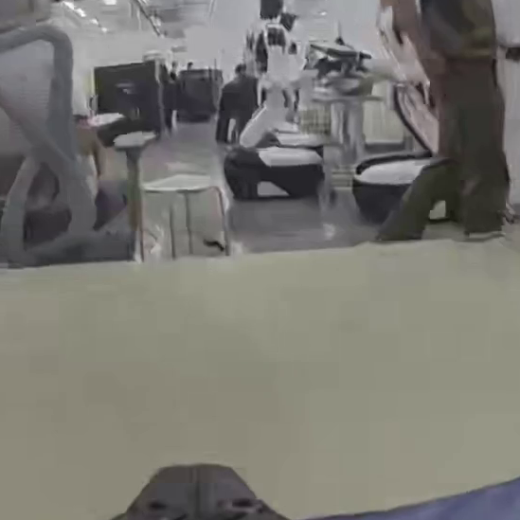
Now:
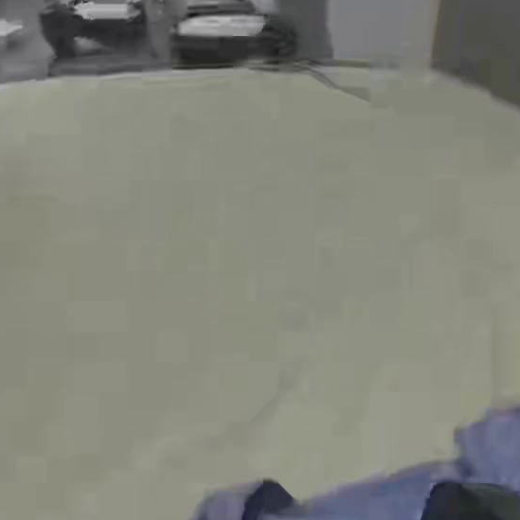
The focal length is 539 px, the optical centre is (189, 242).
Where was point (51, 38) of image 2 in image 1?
[234, 182]
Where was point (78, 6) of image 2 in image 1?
[260, 150]
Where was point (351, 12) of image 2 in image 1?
out of view
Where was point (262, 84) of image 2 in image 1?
[460, 258]
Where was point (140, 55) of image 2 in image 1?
[320, 199]
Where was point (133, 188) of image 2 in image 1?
[358, 390]
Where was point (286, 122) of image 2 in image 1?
[489, 307]
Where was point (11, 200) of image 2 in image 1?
[247, 397]
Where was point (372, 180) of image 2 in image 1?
out of view
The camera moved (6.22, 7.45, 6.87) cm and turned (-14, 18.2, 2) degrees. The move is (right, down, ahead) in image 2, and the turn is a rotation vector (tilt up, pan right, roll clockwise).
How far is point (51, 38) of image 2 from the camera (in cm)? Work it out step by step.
Same point in image 1: (234, 182)
Lens distortion: too large to triangulate
Depth ≈ 344.1 cm
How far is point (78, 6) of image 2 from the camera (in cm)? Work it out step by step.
Same point in image 1: (260, 150)
Lens distortion: too large to triangulate
Depth ≈ 350.8 cm
